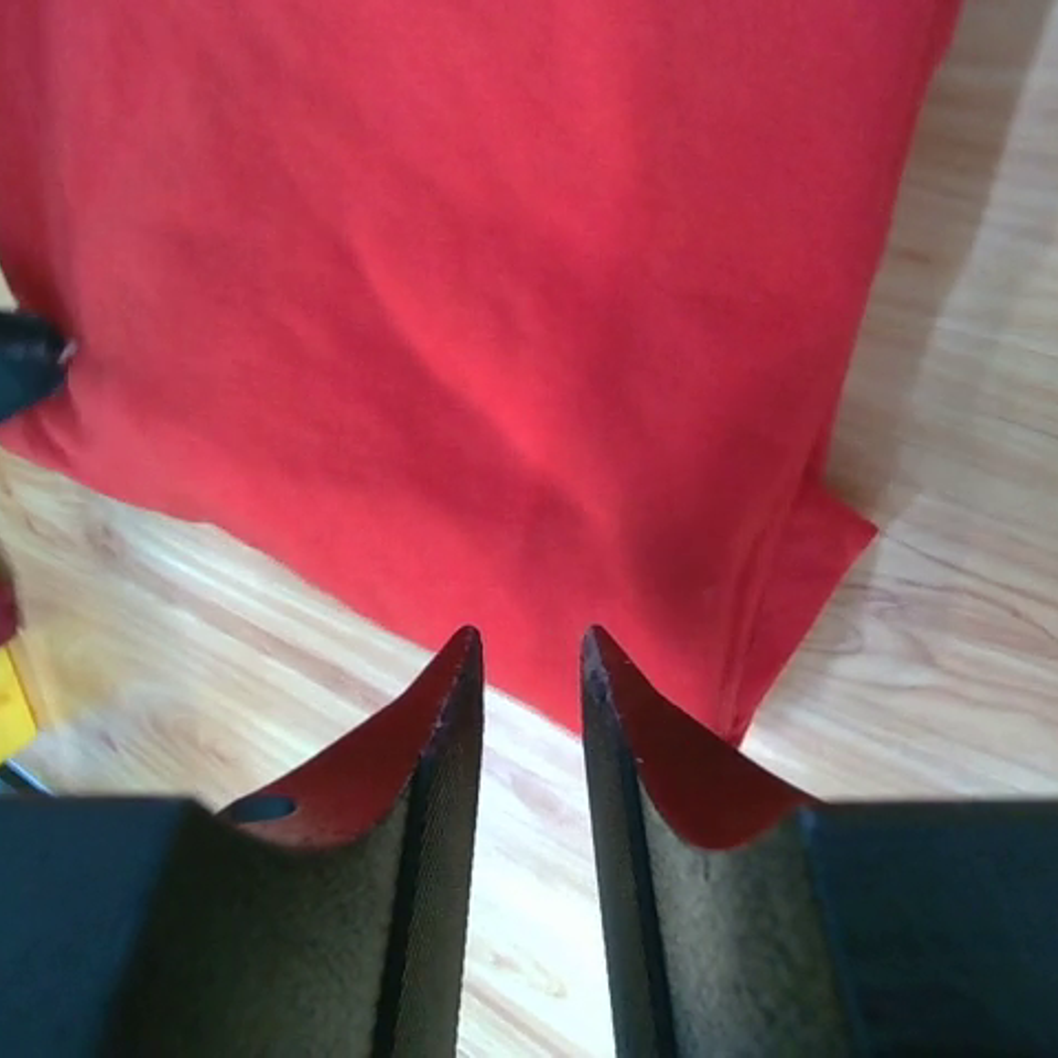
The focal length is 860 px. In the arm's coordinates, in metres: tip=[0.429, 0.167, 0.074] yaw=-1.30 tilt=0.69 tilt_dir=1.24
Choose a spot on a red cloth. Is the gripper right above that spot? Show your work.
Red cloth: pixel (457, 298)
Going straight down, the gripper lands at: (630, 558)
Error right in the picture ≈ -0.046 m
Error up in the picture ≈ 0.046 m
Picture right, in the arm's axes = (cos(yaw), sin(yaw)) = (cos(-1.30), sin(-1.30)) = (0.267, -0.964)
Picture up, in the arm's axes = (-sin(yaw), cos(yaw)) = (0.964, 0.267)
Move = error right * picture right + error up * picture up = -0.046 * (0.267, -0.964) + 0.046 * (0.964, 0.267) = (0.032, 0.057) m
Target = tip + move = (0.429, 0.167) + (0.032, 0.057) = (0.461, 0.224) m
Distance to move = sqrt(0.032^2 + 0.057^2) = 0.065 m
Lined up (within 0.02 m)? 0.065 >= 0.02, so no
